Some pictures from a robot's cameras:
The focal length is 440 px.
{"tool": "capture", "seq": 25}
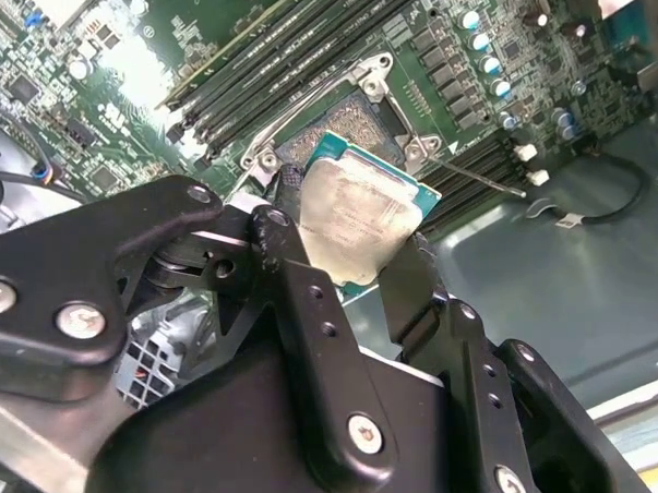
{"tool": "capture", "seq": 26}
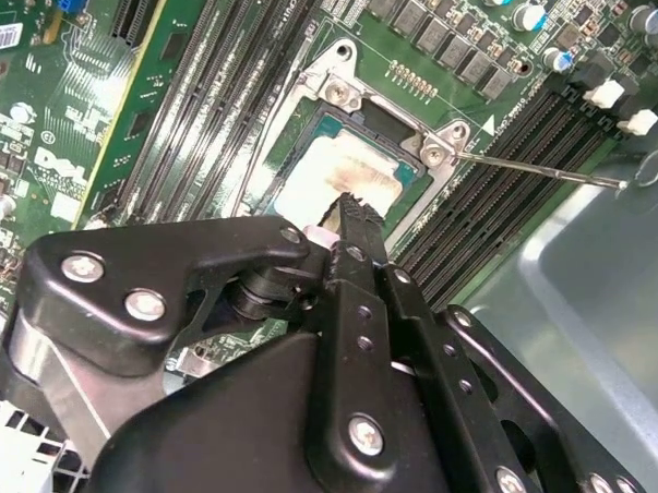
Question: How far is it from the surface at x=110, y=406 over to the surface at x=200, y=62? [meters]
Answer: Looks like 0.130 m.

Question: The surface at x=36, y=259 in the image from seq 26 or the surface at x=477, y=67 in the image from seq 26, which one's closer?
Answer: Closer: the surface at x=36, y=259 in the image from seq 26

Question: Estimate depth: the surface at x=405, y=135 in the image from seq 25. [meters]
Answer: I'd say 0.250 m.

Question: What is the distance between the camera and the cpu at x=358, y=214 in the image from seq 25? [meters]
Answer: Close to 0.145 m.

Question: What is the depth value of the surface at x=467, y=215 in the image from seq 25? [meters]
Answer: About 0.283 m.

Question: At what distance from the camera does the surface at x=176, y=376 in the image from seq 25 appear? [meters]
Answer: I'd estimate 0.335 m.

